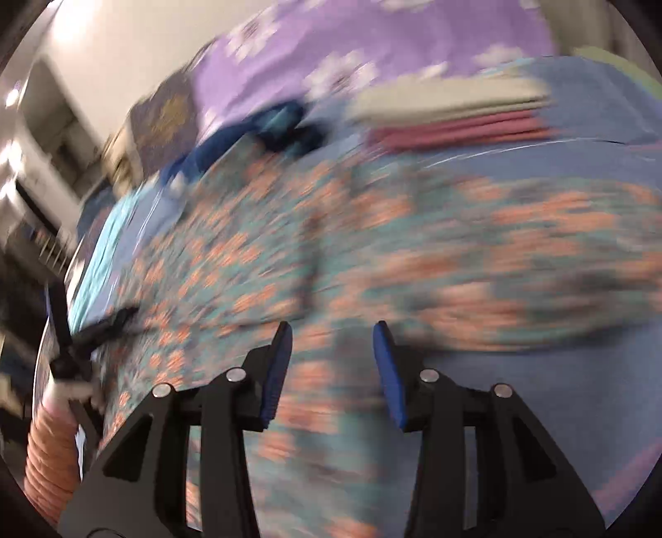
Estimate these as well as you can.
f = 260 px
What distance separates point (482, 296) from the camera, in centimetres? It's 12.9 cm away.
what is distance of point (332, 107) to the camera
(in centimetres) Approximately 47.8 cm.
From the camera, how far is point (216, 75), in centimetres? Depth: 75.0 cm.
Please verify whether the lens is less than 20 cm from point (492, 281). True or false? True
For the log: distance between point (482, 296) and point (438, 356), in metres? About 0.044 m apart.
